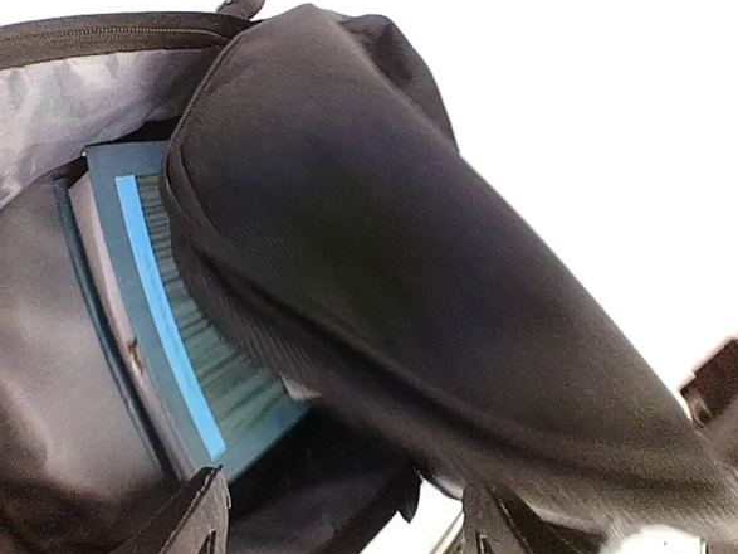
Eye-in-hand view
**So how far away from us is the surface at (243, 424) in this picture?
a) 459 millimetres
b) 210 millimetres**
b) 210 millimetres

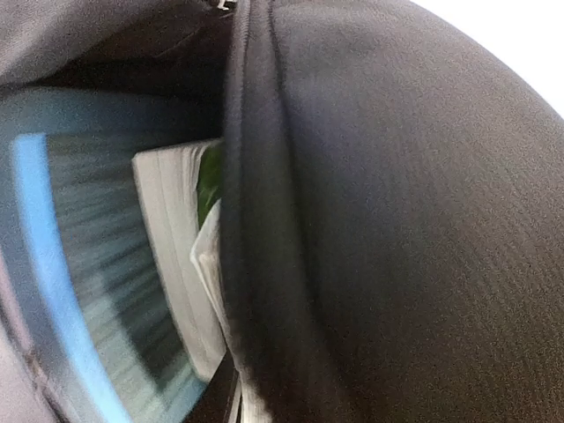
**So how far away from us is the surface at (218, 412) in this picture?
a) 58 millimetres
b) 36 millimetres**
a) 58 millimetres

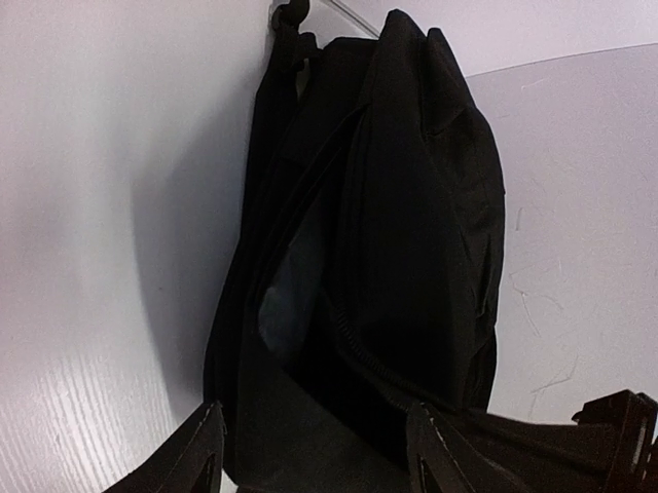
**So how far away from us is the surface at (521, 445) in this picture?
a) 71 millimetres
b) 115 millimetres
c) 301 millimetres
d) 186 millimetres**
b) 115 millimetres

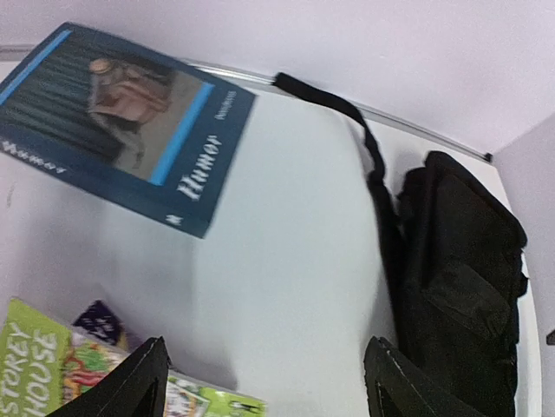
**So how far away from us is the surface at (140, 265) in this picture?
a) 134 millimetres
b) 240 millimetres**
b) 240 millimetres

